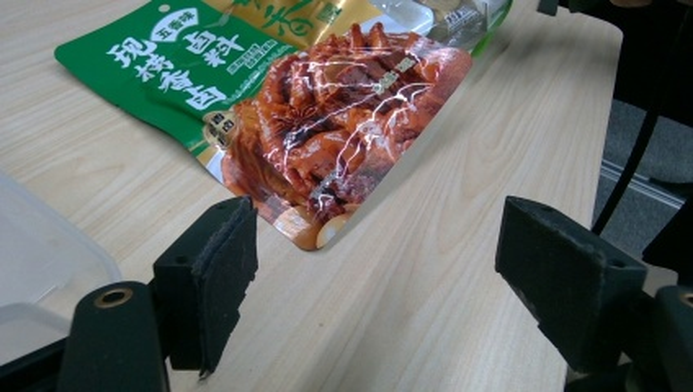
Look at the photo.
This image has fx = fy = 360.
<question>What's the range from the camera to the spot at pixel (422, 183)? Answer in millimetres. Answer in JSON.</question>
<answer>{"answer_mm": 210}</answer>
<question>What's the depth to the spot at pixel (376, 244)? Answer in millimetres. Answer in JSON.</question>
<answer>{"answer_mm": 180}</answer>
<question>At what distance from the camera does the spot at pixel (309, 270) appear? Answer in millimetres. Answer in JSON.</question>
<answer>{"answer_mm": 167}</answer>
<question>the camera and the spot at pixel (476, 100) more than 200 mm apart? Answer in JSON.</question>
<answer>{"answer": true}</answer>
